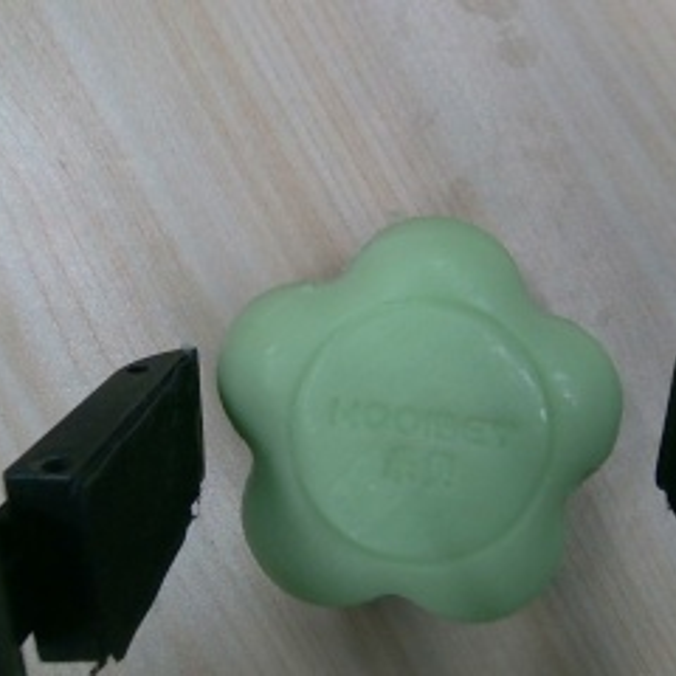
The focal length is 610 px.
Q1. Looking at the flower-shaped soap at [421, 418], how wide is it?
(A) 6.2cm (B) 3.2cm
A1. A

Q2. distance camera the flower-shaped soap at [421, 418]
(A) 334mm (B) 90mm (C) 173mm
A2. B

